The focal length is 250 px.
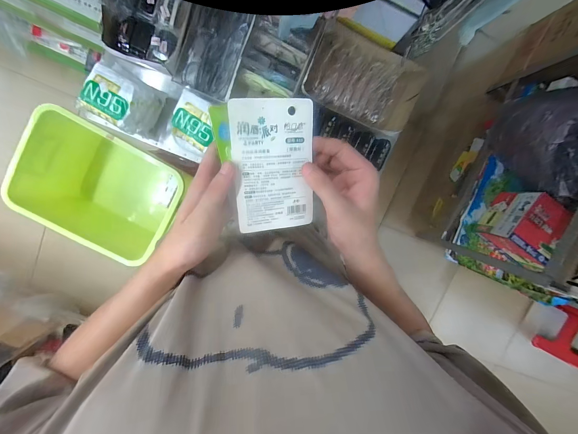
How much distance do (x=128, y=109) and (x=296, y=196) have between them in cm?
50.4

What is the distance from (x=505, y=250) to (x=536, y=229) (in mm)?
199

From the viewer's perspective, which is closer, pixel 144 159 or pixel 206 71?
pixel 206 71

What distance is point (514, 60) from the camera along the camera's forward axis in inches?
49.21

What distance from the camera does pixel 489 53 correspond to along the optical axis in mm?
1287

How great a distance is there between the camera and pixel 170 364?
0.632ft

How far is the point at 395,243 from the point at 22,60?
2083 mm

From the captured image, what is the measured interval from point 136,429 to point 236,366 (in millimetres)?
69

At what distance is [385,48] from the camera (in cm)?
61.3

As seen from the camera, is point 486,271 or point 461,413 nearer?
point 461,413

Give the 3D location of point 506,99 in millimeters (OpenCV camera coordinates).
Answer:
(1064, -574, 1211)

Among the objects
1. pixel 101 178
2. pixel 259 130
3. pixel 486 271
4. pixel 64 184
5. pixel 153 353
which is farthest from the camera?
pixel 486 271

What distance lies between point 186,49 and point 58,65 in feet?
3.27

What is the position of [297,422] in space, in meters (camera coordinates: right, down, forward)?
(0.005, 0.132, 0.159)

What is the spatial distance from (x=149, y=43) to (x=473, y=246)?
1599mm

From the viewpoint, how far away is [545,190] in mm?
1098

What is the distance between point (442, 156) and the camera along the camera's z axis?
135.7 centimetres

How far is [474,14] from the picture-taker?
0.45 meters

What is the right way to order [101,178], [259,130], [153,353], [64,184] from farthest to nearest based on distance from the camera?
[101,178] > [64,184] > [259,130] > [153,353]

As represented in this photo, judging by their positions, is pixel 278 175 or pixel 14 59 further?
pixel 14 59

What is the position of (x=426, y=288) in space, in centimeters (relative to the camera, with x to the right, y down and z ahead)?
(84.3, 44.0, 151.8)

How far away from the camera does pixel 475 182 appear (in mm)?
1249

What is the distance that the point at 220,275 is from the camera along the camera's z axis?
11.48 inches
